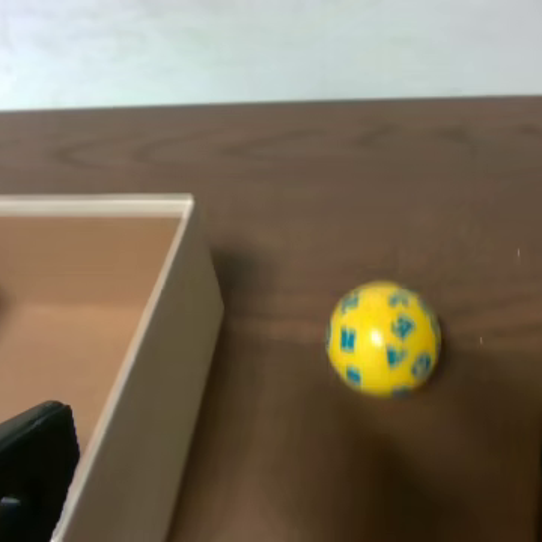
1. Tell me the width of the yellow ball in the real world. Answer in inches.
2.5
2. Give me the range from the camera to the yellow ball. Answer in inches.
10.2
